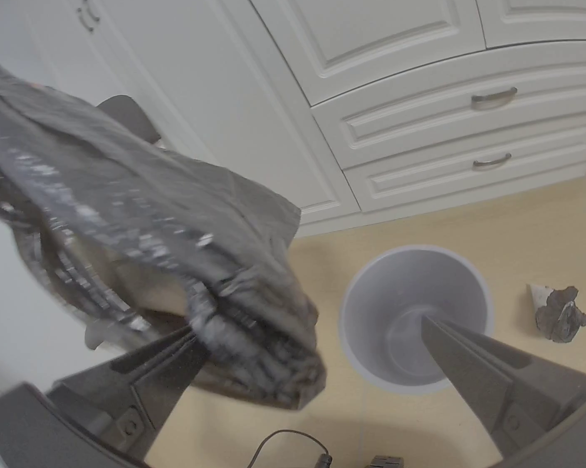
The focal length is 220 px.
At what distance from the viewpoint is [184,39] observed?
0.35 m

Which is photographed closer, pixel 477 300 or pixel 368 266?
pixel 477 300

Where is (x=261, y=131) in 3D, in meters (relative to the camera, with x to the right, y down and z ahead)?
(-0.084, -0.261, 0.514)

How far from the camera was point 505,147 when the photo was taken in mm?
355

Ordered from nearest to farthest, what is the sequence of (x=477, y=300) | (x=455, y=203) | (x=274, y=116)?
(x=477, y=300) < (x=274, y=116) < (x=455, y=203)

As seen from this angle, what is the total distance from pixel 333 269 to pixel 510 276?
50.7 cm

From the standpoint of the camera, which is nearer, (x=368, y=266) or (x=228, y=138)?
(x=368, y=266)

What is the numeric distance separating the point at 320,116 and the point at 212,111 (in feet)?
0.93

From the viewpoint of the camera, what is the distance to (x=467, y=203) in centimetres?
53.3

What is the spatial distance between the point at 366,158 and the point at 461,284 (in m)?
0.36

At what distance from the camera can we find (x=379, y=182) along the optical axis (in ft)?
1.82

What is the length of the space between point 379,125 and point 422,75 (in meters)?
0.14

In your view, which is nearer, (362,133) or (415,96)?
(415,96)

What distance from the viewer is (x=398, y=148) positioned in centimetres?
45.3

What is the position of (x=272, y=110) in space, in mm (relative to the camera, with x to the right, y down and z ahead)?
(-53, -291, 460)

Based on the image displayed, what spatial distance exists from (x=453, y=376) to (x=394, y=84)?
472 mm

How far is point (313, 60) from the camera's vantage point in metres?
0.35

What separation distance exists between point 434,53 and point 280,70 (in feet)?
1.04

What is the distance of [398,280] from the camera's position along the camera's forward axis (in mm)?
387

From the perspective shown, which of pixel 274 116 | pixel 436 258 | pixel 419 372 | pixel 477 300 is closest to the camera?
pixel 477 300

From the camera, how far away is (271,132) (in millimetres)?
511

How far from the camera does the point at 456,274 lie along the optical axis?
0.953 feet

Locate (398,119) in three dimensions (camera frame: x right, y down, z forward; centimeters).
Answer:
(22.9, -25.0, 39.5)
